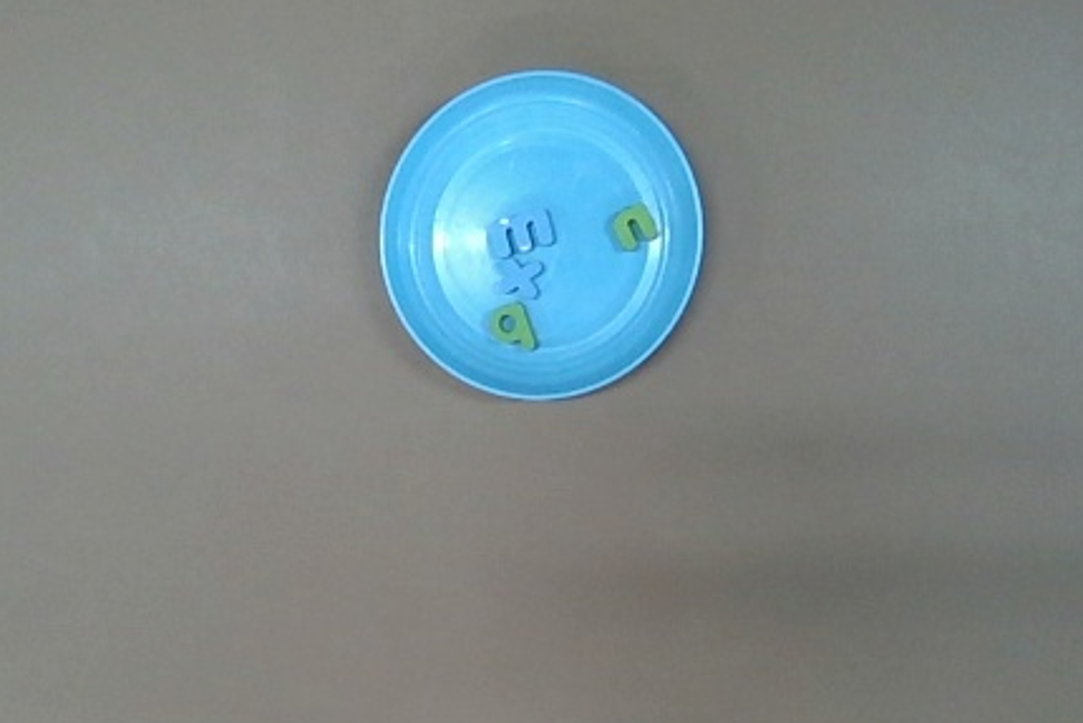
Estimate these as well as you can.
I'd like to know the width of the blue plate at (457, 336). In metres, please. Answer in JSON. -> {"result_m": 0.200}
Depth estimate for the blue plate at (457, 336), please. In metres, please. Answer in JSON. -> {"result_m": 0.634}
